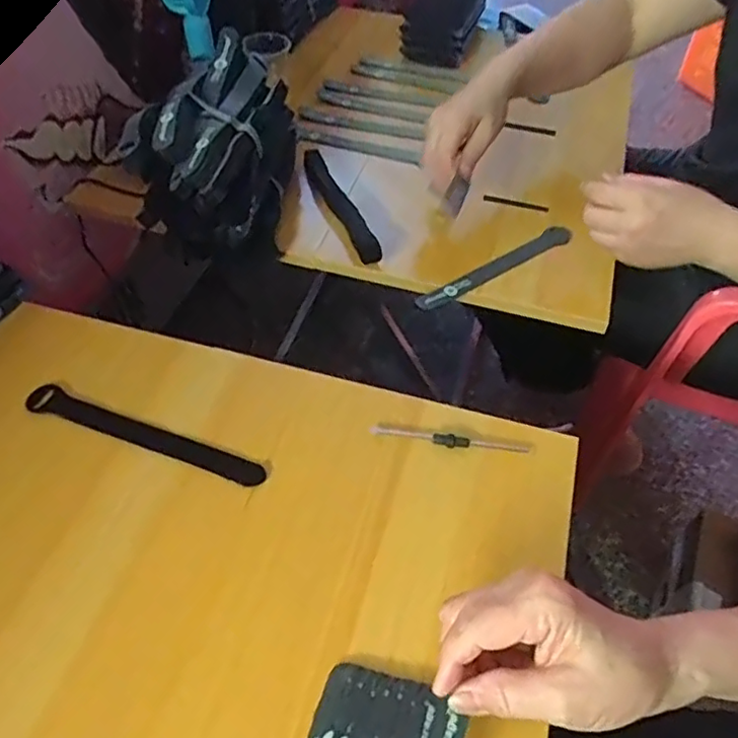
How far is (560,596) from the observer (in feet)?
1.011

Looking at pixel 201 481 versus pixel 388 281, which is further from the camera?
pixel 388 281

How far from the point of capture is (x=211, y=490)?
0.425 metres

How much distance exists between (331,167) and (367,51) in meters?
0.278

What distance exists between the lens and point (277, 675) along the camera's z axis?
357 mm

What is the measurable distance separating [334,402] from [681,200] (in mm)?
336

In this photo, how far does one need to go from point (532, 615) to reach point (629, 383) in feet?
1.973

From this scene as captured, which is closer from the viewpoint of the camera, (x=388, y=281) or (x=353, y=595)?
(x=353, y=595)

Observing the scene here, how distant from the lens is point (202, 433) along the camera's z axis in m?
0.460

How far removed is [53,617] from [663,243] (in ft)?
1.766

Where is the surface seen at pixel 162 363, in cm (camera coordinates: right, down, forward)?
(-16.7, -0.5, 50.1)

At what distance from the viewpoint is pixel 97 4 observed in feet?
2.336

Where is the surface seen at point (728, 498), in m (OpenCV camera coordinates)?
(0.645, 0.232, 1.115)

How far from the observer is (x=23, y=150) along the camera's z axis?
0.654m

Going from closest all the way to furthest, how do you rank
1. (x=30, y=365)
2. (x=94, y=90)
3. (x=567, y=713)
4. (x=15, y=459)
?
1. (x=567, y=713)
2. (x=15, y=459)
3. (x=30, y=365)
4. (x=94, y=90)

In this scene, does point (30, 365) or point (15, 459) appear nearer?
point (15, 459)

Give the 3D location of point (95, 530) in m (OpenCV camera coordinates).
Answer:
(-0.178, 0.106, 0.406)

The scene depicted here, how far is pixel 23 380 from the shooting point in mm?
488

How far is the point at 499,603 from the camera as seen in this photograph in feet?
1.034

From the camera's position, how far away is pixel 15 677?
359mm

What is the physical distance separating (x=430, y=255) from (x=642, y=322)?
0.860 feet

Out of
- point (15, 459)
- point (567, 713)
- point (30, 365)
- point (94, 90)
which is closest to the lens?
point (567, 713)

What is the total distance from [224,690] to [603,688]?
0.205 metres
